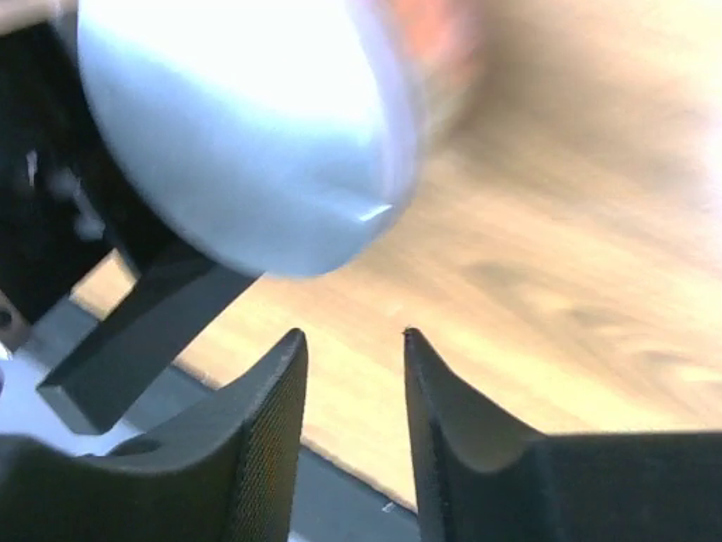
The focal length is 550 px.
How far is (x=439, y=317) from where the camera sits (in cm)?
22.3

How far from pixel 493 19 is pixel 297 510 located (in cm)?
36.2

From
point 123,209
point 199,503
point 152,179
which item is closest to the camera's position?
point 199,503

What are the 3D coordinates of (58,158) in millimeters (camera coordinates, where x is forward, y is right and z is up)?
(162, -88, 33)

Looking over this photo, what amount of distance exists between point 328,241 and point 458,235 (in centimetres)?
7.7

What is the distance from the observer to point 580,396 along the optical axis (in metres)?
0.212

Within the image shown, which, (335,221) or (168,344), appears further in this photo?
(168,344)

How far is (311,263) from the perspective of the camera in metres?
0.138

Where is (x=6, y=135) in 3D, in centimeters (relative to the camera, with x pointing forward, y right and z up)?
(14.7, -9.4, 3.6)

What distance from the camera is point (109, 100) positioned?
0.446 feet

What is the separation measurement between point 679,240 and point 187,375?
29.8 centimetres

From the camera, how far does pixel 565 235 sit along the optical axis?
175 millimetres

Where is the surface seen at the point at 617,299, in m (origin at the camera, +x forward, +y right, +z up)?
(0.179, 0.085, -0.009)

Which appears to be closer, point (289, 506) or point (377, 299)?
point (289, 506)

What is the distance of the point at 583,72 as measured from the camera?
144mm

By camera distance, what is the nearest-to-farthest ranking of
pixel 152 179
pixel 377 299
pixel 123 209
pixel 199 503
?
pixel 199 503 < pixel 152 179 < pixel 123 209 < pixel 377 299

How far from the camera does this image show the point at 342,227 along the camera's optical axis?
125mm

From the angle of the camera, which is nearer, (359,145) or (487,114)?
(359,145)

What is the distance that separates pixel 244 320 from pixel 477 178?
0.527 feet

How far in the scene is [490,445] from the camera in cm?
7.3

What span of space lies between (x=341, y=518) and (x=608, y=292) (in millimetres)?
272

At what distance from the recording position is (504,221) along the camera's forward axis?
0.183 m

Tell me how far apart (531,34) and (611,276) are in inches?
3.15
